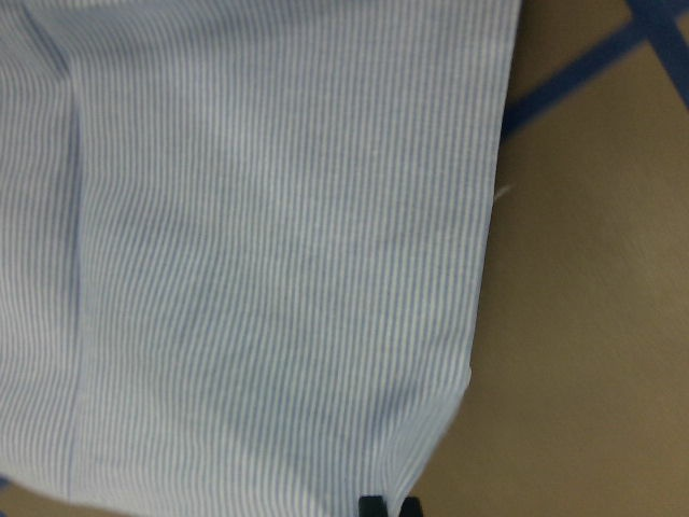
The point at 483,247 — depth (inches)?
Approximately 7.7 in.
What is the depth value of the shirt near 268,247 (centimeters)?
21.8 cm.
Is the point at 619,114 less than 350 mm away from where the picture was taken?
yes
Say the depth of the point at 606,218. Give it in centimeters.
About 19.7 cm from the camera.
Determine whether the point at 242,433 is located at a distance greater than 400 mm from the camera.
no
